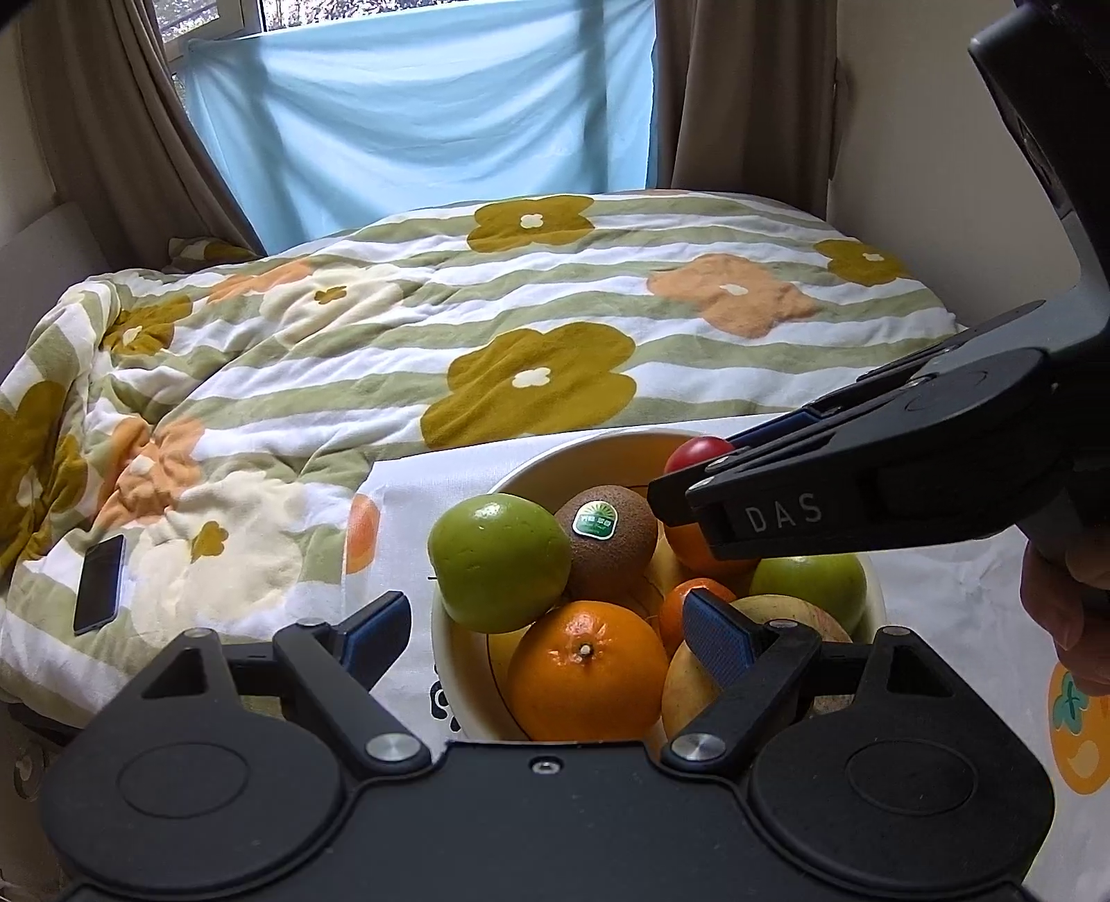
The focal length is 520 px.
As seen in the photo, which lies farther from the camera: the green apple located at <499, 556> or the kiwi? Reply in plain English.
That's the kiwi.
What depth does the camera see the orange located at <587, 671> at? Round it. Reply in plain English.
About 17 cm.
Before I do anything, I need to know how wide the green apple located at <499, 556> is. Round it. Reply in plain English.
Approximately 5 cm.
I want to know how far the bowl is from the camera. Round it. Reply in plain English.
Maybe 19 cm.
